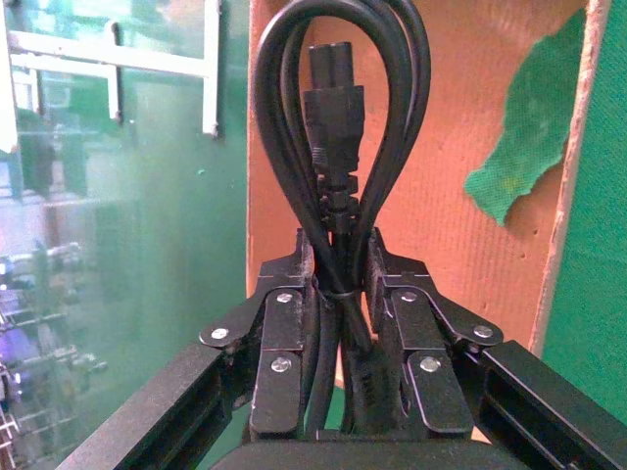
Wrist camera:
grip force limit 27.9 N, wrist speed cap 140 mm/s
What depth does the camera see the spot at pixel (409, 214) at? Round it. Answer: 0.25 m
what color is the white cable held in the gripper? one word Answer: Black
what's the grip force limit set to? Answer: 27.9 N
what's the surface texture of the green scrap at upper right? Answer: woven, cloth-like mesh
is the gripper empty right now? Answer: No, it's holding a cable.
Work out how far the box floor at pixel (474, 225) is from the camera's viewpoint. Round it. Answer: 0.23 m
Given the spot at pixel (561, 44) and the spot at pixel (474, 251), return the one farther from the camera. Answer: the spot at pixel (474, 251)
